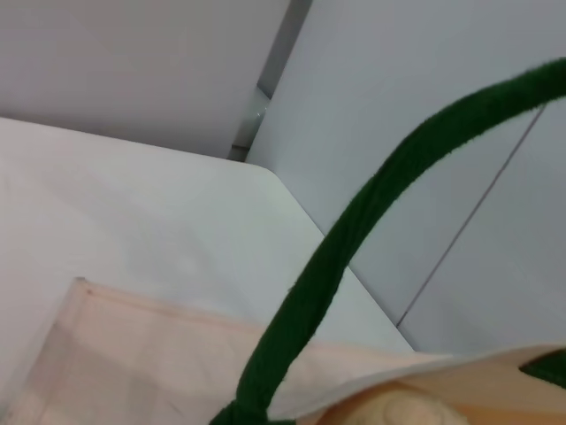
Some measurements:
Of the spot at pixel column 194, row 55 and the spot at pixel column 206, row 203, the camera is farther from the spot at pixel column 194, row 55.
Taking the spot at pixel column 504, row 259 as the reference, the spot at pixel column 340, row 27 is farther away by 22.5 cm.
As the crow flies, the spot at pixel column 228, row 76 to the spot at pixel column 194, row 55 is 6.9 cm.
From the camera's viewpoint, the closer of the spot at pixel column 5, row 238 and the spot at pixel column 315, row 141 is the spot at pixel column 5, row 238.
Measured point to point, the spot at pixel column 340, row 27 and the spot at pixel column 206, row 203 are 29.6 cm apart.
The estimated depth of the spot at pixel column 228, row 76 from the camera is 78.6 cm.
